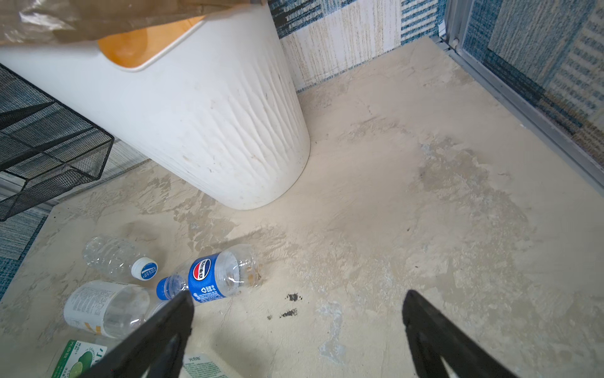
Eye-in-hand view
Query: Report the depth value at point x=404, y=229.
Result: 273 millimetres
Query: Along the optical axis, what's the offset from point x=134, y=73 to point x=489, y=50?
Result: 221 millimetres
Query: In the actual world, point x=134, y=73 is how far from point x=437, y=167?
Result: 353 millimetres
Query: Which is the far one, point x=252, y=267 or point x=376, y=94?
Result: point x=376, y=94
